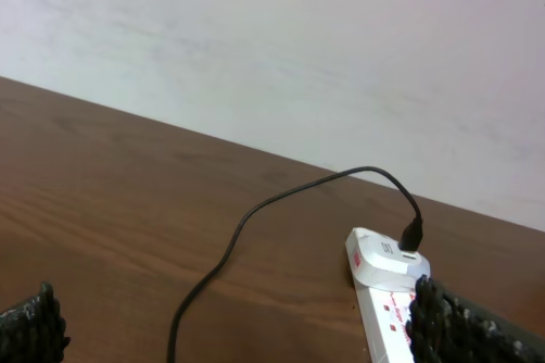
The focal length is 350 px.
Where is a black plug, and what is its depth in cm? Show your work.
Location: (410, 239)
Endpoints: (405, 250), (420, 217)
Size in the image = √((420 − 405)² + (250 − 217)²) = 36 px
Real size ≈ 3.4 cm
Depth = focal length × real size ÷ size in the image = 350 × 3.4 ÷ 36 = 33.1 cm
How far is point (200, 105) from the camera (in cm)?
59.5
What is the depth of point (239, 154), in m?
0.579
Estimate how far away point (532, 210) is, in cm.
59.4
